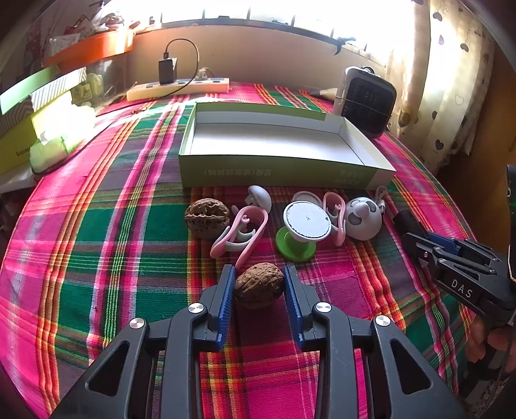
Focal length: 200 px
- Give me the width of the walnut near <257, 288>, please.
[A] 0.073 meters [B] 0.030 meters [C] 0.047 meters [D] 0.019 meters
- [B]
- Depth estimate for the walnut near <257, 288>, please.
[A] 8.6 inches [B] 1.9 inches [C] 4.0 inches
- [C]
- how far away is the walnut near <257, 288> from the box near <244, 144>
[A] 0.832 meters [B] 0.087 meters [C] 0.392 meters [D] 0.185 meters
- [D]
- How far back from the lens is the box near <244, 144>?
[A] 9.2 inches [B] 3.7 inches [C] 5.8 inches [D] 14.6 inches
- [A]
